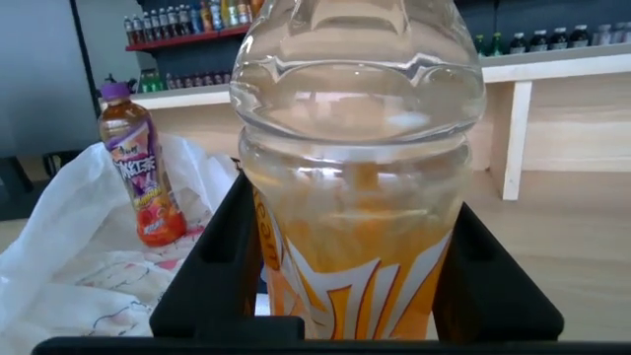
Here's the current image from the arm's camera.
### Give me the range from the camera to pixel [69, 67]. (Unit: centimetres) No need to be exact.
61 cm

### From the camera, how far is pixel [557, 27] (centimetres)? No need to be exact.
154 cm

### Which is closer to the camera if you compare pixel [219, 226] and pixel [236, 297]?
pixel [236, 297]

### How far away does pixel [516, 157] sit from the point where this was shot (centimetres)? No need to be exact.
42 cm

### Distance from pixel [546, 27] to pixel [69, 67] (centimetres)? No need to be exact.
192 cm

